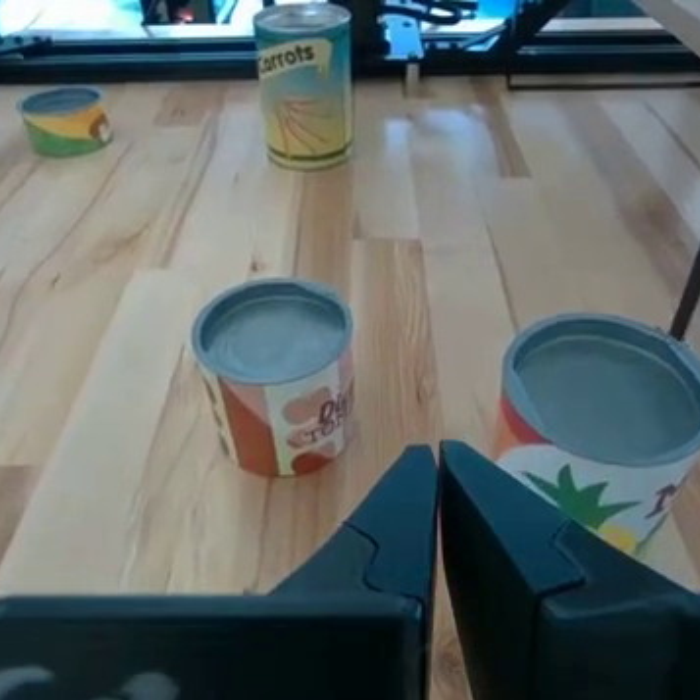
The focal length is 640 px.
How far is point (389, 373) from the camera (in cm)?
31.4
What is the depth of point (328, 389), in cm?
24.6
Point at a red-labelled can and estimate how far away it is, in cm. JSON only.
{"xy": [271, 336], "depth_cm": 25.9}
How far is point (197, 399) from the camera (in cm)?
30.2
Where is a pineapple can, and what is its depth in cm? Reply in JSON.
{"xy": [610, 400], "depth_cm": 19.3}
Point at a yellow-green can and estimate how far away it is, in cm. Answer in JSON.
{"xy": [318, 130], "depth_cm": 45.9}
